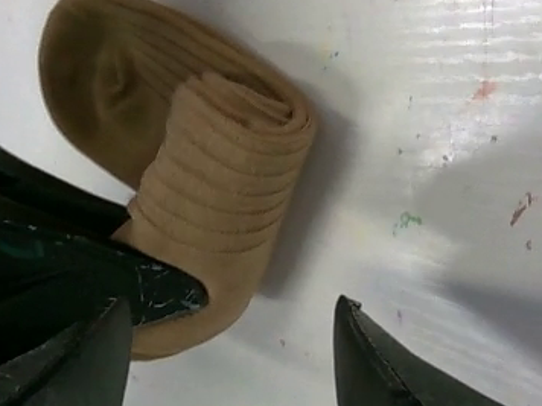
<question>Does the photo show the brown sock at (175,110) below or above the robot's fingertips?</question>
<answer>above</answer>
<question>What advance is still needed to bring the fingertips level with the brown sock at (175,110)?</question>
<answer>5.9 centimeters</answer>
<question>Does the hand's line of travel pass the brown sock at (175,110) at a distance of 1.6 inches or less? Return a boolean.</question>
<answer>true</answer>
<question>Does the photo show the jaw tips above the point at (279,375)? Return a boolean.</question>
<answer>true</answer>
